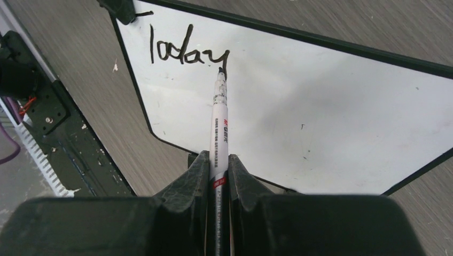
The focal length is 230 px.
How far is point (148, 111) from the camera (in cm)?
29.6
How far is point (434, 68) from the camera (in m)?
0.145
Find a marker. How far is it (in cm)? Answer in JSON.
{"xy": [217, 229], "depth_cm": 9.8}
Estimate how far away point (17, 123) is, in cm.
43.3
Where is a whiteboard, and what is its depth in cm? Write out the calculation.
Location: (340, 122)
Edge pixels: (132, 73), (442, 153)
Size in pixels = sqrt((442 - 132)^2 + (153 - 73)^2) = 320 px
True size ≈ 29.3 cm
Depth = focal length * true size / size in pixels = 230 * 29.3 / 320 = 21.1 cm
